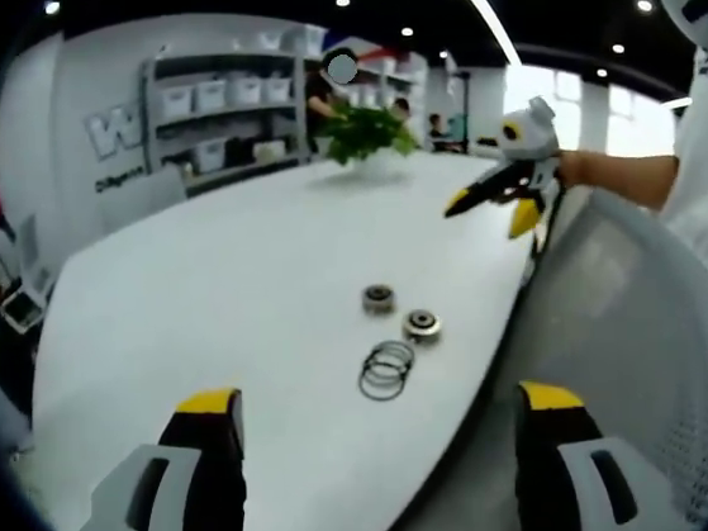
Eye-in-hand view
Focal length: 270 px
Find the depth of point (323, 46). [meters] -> 2.71 m
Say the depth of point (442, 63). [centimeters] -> 397 cm
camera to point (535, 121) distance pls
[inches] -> 9 in
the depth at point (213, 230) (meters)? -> 0.61 m
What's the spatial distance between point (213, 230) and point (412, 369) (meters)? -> 0.59 m
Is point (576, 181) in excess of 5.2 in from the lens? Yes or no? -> yes
